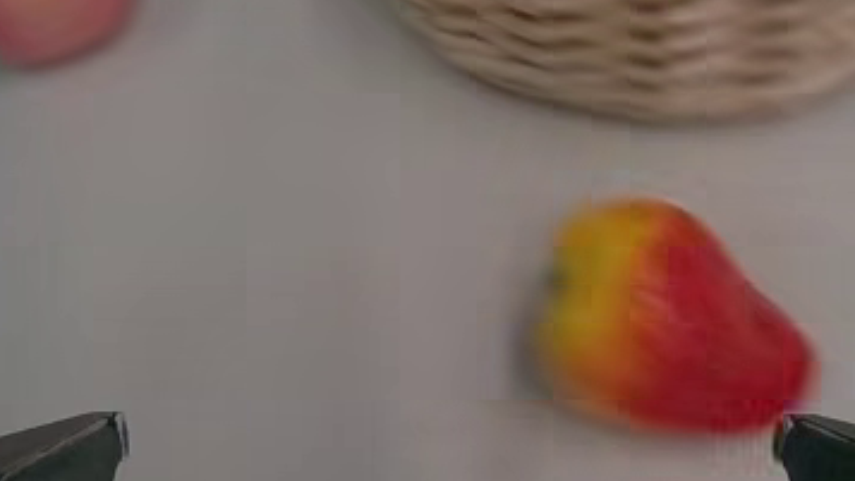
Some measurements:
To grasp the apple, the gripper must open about 6 cm.
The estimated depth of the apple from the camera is 20 cm.
